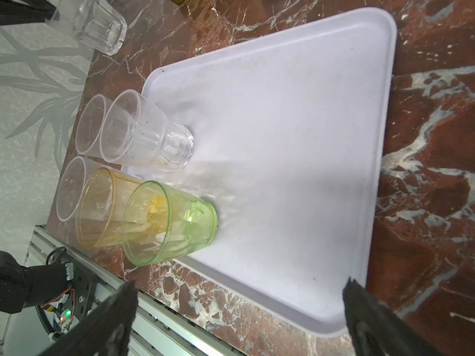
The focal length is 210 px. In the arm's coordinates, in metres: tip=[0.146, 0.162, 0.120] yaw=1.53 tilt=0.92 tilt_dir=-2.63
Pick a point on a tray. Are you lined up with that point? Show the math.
Tray: pixel (279, 102)
Spot straight below the gripper: (306, 264)
Gap right in the picture ≈ -0.014 m
Gap up in the picture ≈ 0.159 m
Picture right, in the arm's axes = (cos(yaw), sin(yaw)) = (cos(1.53), sin(1.53)) = (0.041, 0.999)
Picture up, in the arm's axes = (-sin(yaw), cos(yaw)) = (-0.999, 0.041)
Move = gap right · picture right + gap up · picture up = -0.014 · (0.041, 0.999) + 0.159 · (-0.999, 0.041) = (-0.159, -0.007) m
Target = tip + move = (0.146, 0.162) + (-0.159, -0.007) = (-0.013, 0.155) m
Length of the move = √((-0.159)² + (-0.007)²) = 0.159 m
Lined up (within 0.02 m)? 0.159 ≥ 0.02, so no
